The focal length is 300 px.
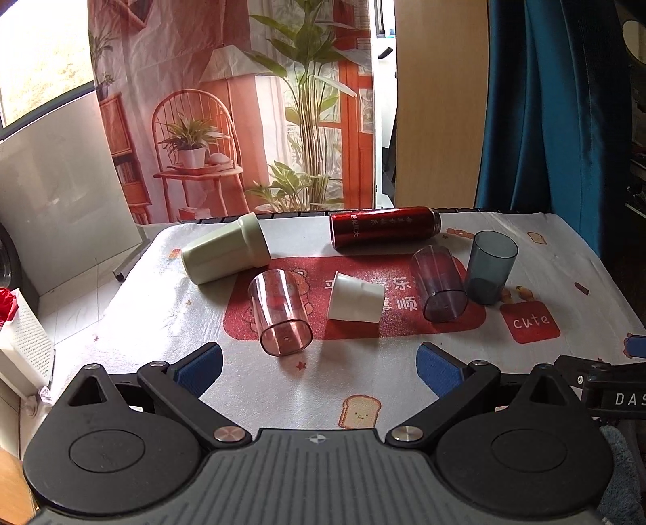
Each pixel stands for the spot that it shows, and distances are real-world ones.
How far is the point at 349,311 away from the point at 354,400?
0.364 feet

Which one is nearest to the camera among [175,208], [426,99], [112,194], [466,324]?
[466,324]

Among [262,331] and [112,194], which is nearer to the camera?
[262,331]

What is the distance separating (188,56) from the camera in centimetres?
80.4

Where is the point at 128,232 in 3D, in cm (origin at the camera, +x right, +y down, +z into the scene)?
(-113.7, -24.7, 154.8)

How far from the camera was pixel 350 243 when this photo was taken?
1.672ft

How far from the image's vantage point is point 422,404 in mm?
298

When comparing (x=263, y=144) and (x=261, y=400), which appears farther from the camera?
(x=263, y=144)

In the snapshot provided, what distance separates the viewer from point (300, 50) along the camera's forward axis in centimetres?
74.6

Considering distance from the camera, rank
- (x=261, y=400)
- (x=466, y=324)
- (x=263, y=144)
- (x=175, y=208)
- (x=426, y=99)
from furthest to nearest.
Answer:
(x=175, y=208), (x=263, y=144), (x=426, y=99), (x=466, y=324), (x=261, y=400)

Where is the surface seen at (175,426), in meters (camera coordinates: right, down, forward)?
(-0.034, 0.036, 0.059)

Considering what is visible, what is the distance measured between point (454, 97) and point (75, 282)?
2032 millimetres

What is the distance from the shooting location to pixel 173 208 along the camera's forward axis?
127.5cm

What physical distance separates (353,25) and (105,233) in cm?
165.5

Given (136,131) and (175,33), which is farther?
(136,131)

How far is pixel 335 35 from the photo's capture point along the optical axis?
0.69 metres

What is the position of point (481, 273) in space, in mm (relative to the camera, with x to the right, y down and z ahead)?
(227, -1, 377)

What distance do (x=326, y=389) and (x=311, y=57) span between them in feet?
2.98

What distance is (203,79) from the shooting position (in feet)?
2.83

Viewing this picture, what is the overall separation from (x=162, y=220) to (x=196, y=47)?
2.749ft

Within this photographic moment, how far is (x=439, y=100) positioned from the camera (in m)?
0.68

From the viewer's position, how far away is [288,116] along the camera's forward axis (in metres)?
0.91

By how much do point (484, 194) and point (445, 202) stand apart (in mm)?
163
